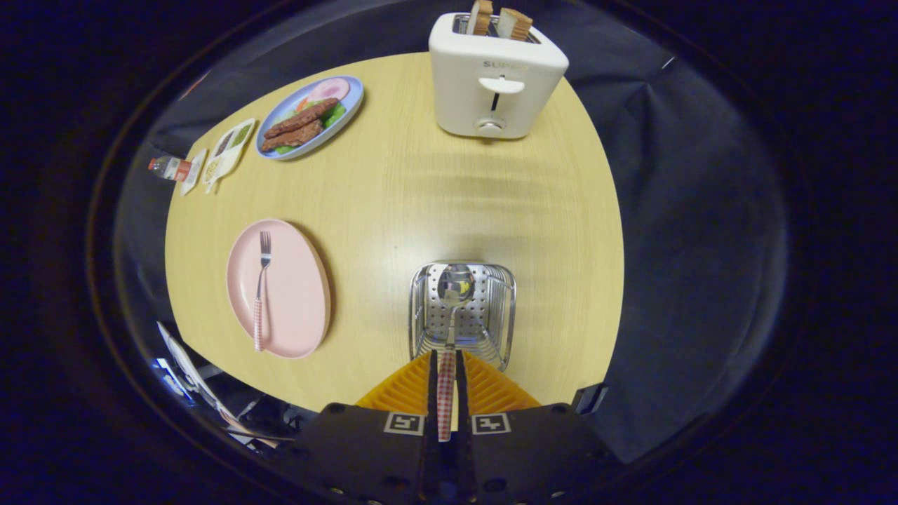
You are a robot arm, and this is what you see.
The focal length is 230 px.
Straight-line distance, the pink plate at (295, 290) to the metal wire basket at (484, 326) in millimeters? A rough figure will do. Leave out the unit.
249
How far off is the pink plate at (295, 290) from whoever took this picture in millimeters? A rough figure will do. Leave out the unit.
243
